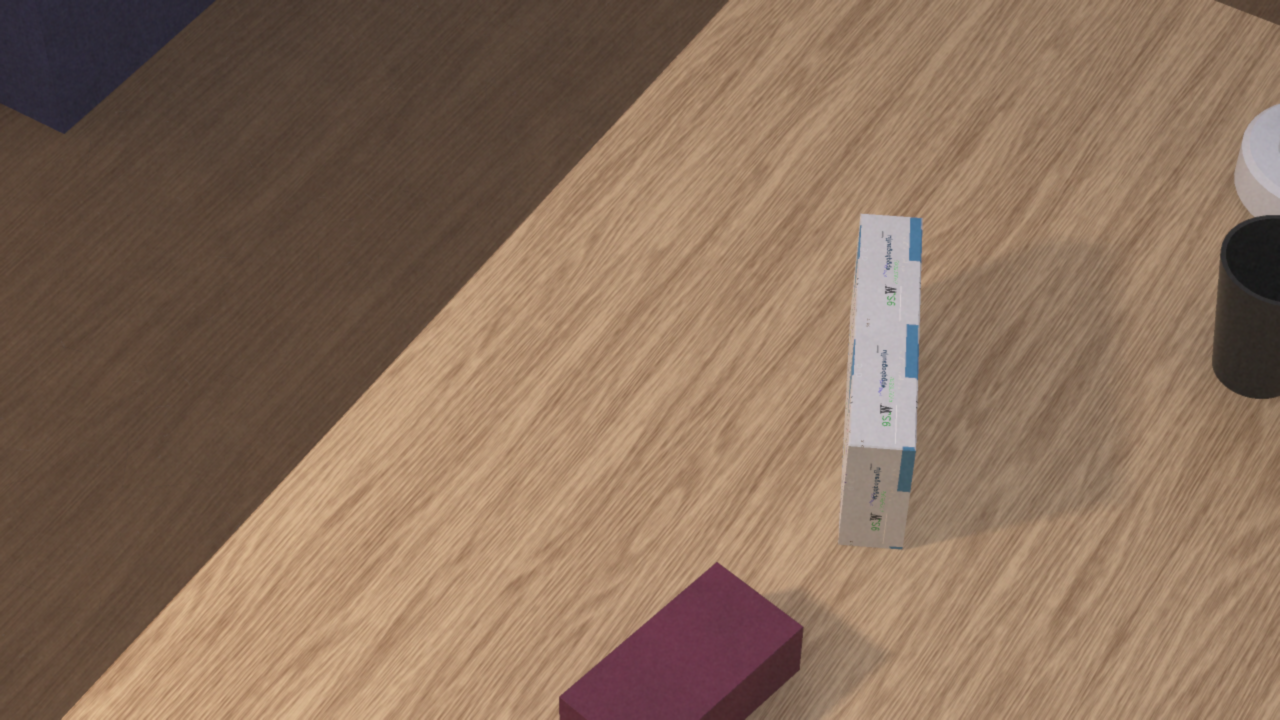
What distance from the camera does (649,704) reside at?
132.6 centimetres

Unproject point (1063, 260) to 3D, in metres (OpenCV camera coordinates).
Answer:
(0.261, -0.061, 1.593)

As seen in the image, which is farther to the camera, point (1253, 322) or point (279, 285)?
point (279, 285)

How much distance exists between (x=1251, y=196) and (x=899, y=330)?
1.005 feet

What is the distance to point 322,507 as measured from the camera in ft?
4.79

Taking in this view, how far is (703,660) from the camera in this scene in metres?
1.34

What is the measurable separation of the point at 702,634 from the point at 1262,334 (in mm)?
376

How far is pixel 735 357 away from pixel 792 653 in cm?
23.3

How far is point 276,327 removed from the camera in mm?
2530

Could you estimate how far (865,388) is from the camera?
1.41 m

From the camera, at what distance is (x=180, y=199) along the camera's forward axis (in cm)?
264.7

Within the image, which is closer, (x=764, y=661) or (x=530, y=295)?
(x=764, y=661)

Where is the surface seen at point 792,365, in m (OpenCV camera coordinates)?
(0.091, 0.003, 1.534)

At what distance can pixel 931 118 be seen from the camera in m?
1.68

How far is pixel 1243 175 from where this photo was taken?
1.61 meters

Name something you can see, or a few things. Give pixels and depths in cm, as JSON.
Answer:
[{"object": "box", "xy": [881, 383], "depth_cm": 140.9}]

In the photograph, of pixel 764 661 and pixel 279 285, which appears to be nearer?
pixel 764 661
